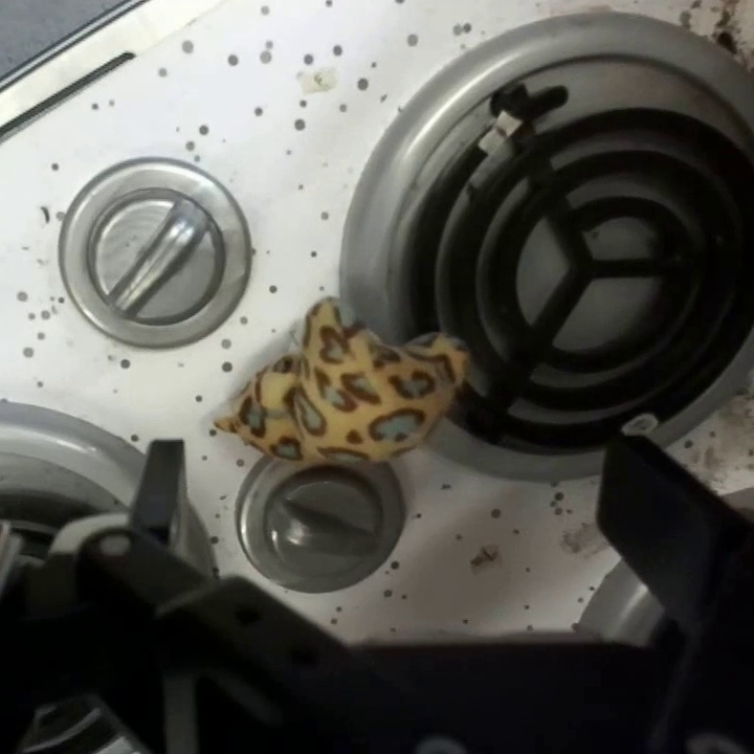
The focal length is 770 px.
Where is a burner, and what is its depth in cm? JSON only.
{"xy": [575, 228], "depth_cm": 20.9}
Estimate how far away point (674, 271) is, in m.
0.215
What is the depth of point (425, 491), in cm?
25.0
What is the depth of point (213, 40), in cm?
20.1
